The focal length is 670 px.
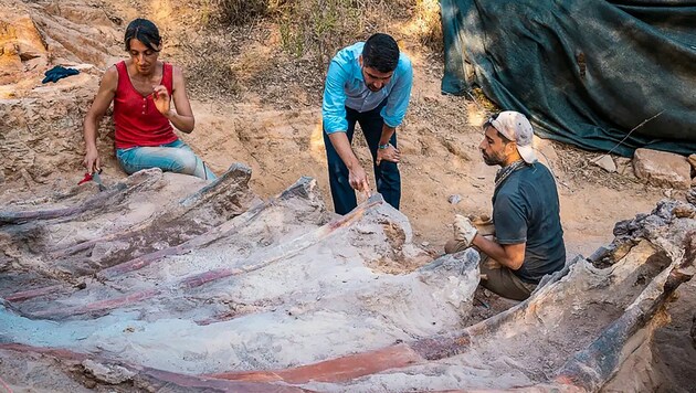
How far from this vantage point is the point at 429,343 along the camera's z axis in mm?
2051

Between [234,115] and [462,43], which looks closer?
[234,115]

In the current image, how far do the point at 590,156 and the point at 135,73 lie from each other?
3.92 metres

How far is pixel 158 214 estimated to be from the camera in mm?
2857

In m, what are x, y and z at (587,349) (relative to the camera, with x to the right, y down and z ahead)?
(0.72, 0.46, 2.00)

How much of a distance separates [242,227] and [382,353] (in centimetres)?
105

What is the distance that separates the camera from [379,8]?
654cm

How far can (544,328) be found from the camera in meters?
2.22

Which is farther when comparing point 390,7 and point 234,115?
point 390,7

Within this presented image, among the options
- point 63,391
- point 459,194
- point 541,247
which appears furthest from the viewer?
point 459,194

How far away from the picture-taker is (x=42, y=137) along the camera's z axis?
352 centimetres

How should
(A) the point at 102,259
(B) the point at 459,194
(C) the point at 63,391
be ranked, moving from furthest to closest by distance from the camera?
(B) the point at 459,194 > (A) the point at 102,259 > (C) the point at 63,391

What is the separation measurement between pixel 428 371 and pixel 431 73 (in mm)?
4615

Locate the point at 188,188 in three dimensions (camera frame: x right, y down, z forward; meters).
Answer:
(-0.78, -0.04, 3.24)

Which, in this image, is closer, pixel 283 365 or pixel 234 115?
pixel 283 365

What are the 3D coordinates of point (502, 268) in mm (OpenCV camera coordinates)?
(736, 345, 3184)

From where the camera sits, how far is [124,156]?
3.65 meters

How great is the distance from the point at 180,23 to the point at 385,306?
15.3 ft

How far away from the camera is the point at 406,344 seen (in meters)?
2.04

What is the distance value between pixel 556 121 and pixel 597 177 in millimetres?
613

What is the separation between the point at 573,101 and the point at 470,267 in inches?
150

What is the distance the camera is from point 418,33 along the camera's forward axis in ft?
21.2

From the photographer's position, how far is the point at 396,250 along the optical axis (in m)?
2.74
